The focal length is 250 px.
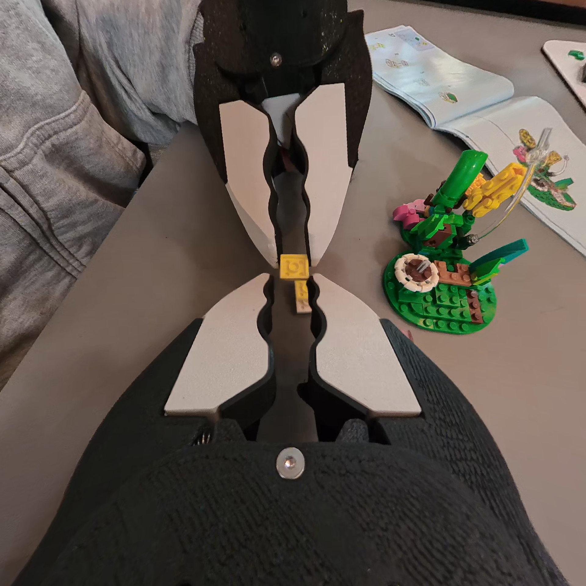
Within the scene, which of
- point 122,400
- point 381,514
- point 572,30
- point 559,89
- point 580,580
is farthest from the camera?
point 572,30

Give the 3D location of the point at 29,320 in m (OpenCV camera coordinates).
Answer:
(-0.203, 0.021, 0.189)

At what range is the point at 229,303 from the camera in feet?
0.337

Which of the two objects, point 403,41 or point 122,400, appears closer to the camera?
point 122,400

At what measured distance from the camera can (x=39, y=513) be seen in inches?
4.72

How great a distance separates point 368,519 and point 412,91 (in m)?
0.375

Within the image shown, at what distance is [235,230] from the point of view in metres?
0.195

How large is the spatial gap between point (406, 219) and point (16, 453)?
0.931 feet

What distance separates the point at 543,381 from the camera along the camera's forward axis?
0.156 metres

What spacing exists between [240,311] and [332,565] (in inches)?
2.94

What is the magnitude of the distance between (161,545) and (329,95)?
6.73 inches

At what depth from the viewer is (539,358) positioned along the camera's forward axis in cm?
16.2

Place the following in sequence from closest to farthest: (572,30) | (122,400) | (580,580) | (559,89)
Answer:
(122,400) < (580,580) < (559,89) < (572,30)

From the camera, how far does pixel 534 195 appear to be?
0.732ft

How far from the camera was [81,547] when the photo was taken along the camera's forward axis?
4.0 centimetres

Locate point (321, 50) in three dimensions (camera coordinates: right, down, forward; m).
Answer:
(0.014, -0.119, 0.120)

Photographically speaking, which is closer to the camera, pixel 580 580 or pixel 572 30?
pixel 580 580

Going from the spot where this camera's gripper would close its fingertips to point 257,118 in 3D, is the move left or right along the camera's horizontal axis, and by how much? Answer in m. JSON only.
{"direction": "left", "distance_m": 0.018}

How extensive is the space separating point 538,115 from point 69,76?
0.428m

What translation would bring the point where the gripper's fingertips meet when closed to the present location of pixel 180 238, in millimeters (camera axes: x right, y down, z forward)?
(-86, -34, 46)

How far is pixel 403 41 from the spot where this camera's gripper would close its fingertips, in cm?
41.6

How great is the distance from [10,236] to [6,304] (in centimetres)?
5.3

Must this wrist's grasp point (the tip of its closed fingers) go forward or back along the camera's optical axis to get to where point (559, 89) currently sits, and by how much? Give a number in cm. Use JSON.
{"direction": "forward", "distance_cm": 15.9}

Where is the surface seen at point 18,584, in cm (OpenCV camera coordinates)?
(-4.4, 4.7, 4.0)

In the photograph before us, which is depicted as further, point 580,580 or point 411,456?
point 580,580

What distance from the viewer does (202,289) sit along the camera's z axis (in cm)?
17.3

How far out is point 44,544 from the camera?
0.043 m
